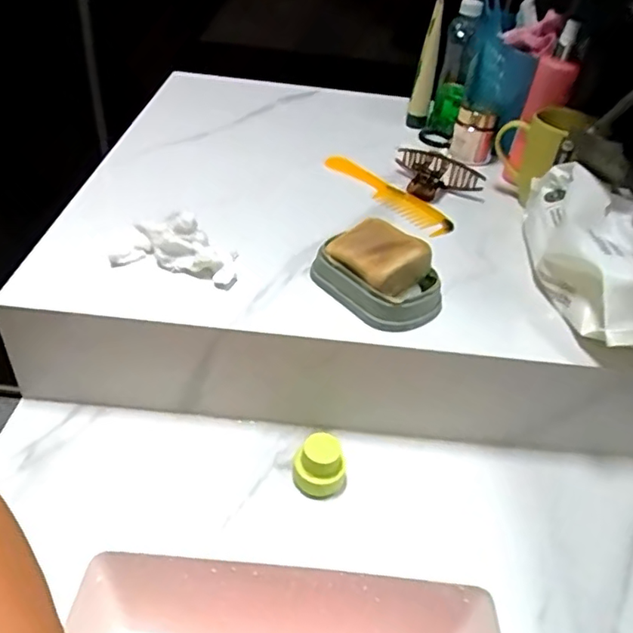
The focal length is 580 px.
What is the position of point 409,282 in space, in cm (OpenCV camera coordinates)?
(8.5, -3.2, 53.7)

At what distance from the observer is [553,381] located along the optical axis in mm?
531

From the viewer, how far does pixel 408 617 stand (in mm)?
487

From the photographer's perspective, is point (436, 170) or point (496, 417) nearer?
point (496, 417)

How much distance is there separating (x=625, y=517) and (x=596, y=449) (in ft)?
0.26

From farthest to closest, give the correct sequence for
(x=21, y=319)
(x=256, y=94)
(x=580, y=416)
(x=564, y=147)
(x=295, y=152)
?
(x=256, y=94)
(x=295, y=152)
(x=564, y=147)
(x=580, y=416)
(x=21, y=319)

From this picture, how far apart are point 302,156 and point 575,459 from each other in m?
0.50

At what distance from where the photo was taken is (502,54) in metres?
0.74

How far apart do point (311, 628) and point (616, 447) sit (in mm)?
350

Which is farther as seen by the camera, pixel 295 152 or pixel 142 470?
pixel 295 152

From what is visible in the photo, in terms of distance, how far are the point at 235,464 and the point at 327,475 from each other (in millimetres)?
91

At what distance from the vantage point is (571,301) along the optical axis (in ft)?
1.83

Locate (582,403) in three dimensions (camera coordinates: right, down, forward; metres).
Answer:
(0.253, 0.083, 0.555)

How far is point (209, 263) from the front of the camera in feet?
1.78

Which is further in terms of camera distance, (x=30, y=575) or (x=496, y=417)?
(x=496, y=417)

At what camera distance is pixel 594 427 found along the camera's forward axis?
577 millimetres

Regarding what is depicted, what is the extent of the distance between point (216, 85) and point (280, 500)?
755mm

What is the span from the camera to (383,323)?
1.699 ft

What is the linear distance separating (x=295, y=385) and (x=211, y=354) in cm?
7.9

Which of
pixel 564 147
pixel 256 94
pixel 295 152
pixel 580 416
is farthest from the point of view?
pixel 256 94

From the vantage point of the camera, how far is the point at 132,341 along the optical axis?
0.52m

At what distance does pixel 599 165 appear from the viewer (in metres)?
0.62

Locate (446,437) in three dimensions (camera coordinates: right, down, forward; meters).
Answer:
(0.131, 0.122, 0.587)
